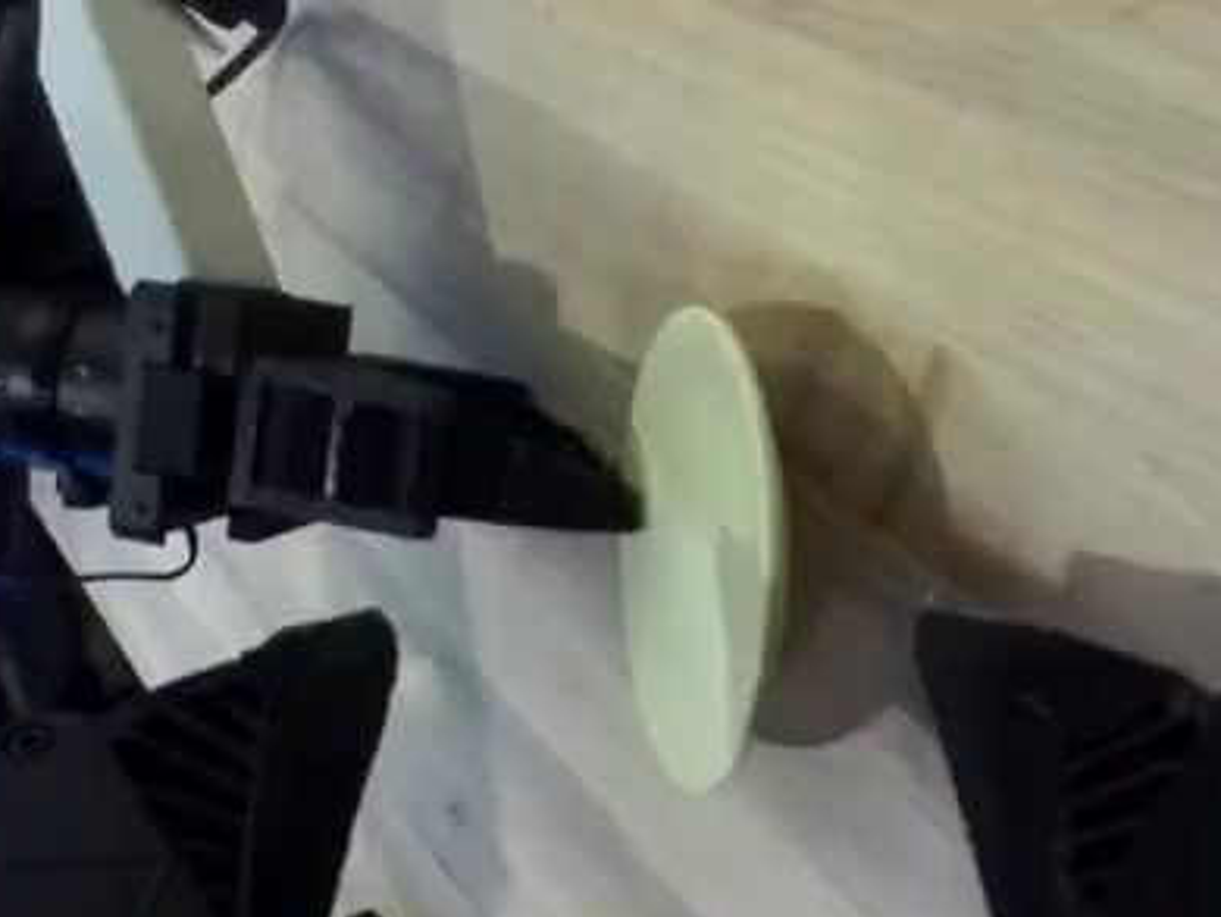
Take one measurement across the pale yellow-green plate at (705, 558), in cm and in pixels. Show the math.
True size: about 10.9 cm
Opposite edges: (704, 311), (704, 790)
Size in the image = 790 - 311 = 479 px
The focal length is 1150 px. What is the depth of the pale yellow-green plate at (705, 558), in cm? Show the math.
Distance = focal length * true size / size in the image = 1150 * 10.9 / 479 = 26.2 cm
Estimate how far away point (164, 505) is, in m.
0.283
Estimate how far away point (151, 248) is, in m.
0.292
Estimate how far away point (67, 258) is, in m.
0.328
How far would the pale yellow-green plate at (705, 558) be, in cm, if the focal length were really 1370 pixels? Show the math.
Distance = focal length * true size / size in the image = 1370 * 10.9 / 479 = 31.2 cm
